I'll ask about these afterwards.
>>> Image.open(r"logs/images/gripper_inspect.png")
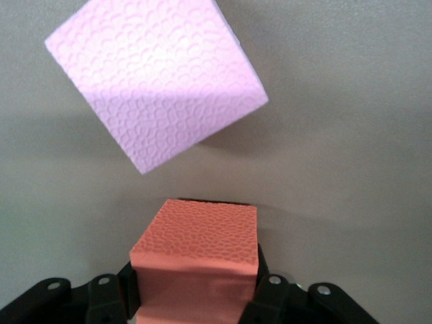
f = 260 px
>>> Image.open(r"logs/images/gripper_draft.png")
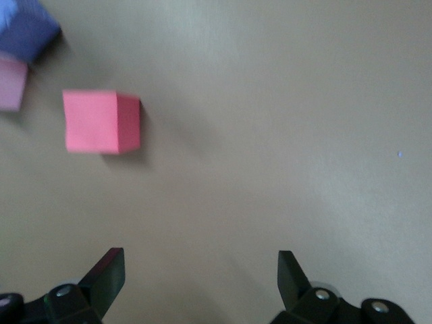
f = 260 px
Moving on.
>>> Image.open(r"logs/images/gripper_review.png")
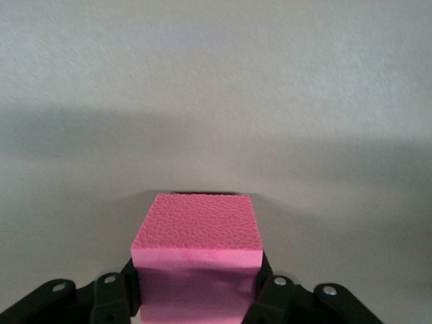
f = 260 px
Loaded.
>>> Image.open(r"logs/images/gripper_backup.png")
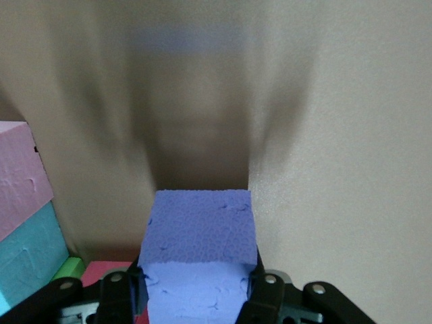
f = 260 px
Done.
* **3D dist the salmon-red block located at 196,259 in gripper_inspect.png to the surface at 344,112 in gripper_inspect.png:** 11.1 cm
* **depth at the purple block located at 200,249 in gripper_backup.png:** 12.4 cm
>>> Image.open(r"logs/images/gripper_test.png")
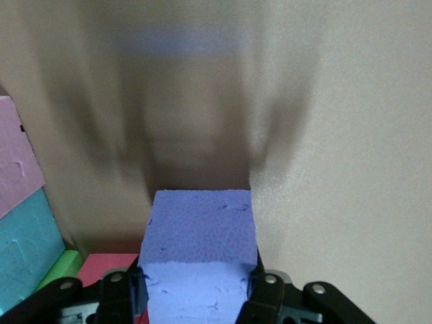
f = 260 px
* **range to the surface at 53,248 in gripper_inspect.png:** 21.2 cm
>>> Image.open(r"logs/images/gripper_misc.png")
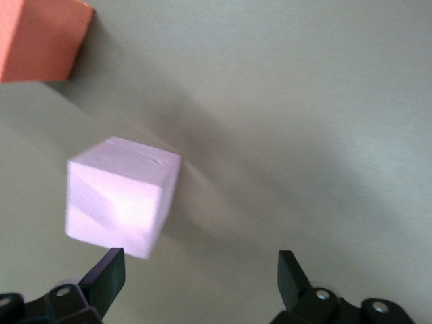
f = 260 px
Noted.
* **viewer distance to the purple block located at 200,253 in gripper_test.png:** 12.2 cm
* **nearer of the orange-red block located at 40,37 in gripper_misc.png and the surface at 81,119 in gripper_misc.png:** The orange-red block located at 40,37 in gripper_misc.png
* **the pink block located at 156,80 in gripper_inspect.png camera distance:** 9.1 cm
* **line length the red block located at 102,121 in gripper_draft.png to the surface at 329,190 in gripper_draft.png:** 26.9 cm
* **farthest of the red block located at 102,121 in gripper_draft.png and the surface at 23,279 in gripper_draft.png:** The surface at 23,279 in gripper_draft.png
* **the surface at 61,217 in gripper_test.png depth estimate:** 19.2 cm
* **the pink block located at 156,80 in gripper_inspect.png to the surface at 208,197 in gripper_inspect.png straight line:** 10.1 cm
